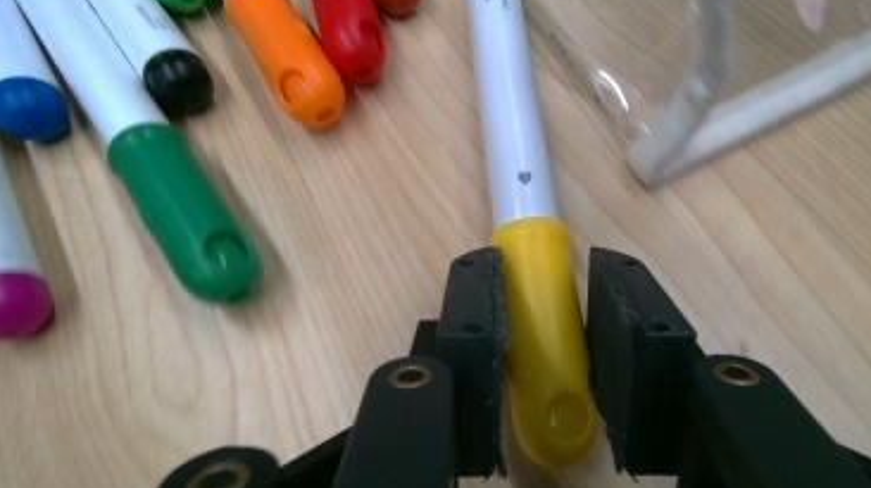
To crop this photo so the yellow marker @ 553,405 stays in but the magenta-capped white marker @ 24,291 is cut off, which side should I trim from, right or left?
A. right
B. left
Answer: B
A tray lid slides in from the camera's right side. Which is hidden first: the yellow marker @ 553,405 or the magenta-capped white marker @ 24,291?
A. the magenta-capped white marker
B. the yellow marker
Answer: B
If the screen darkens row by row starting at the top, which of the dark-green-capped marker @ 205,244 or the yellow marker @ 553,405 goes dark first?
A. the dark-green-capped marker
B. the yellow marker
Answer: A
